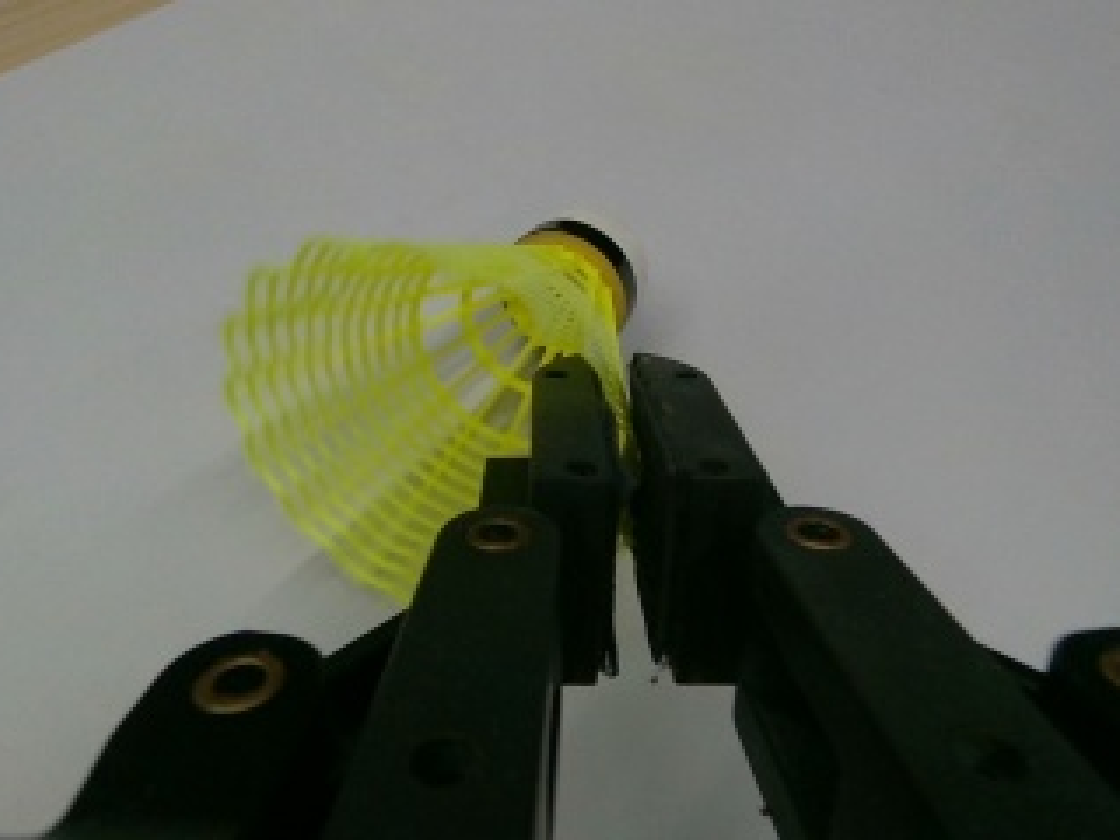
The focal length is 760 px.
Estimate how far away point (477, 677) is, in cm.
5.5
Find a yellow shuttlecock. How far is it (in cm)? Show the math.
Location: (390, 337)
Endpoints: (270, 485), (594, 229)
Apparent size = √((594 − 270)² + (485 − 229)²) = 413 px
Real size ≈ 7.4 cm
Distance = focal length × real size ÷ apparent size = 760 × 7.4 ÷ 413 = 13.6 cm
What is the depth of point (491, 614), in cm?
6.2
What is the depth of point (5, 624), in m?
0.12
